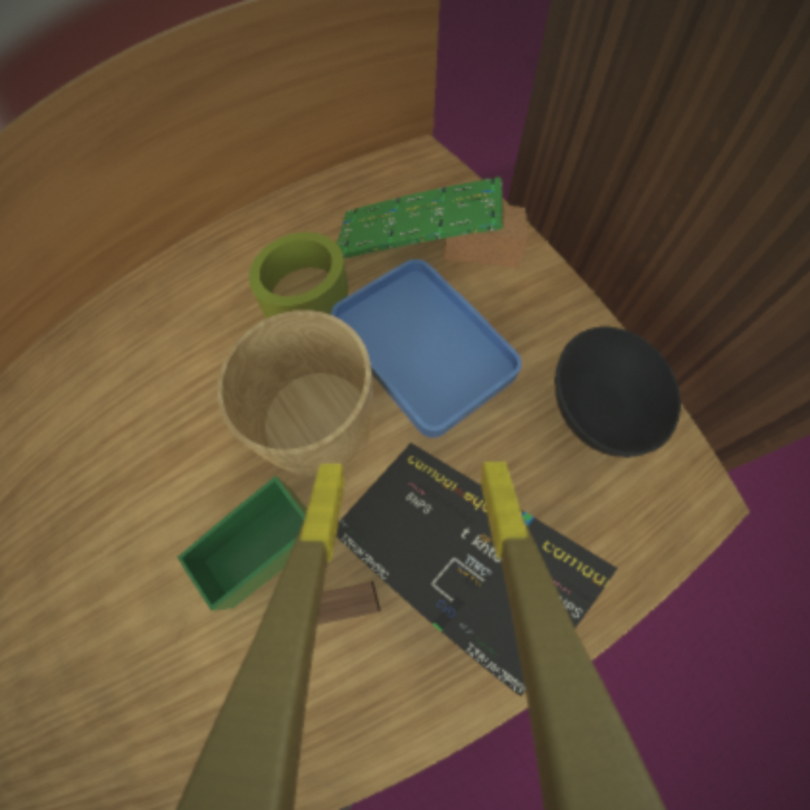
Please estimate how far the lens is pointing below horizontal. 68 deg
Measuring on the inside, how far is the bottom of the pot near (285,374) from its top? 9.4 cm
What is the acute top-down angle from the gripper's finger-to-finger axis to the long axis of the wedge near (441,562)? 42 deg
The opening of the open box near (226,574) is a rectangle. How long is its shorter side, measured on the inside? 4.8 cm
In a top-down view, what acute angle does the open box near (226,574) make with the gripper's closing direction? 39 deg
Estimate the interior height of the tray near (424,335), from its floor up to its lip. 1.5 cm
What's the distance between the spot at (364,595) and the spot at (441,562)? 7.0 cm
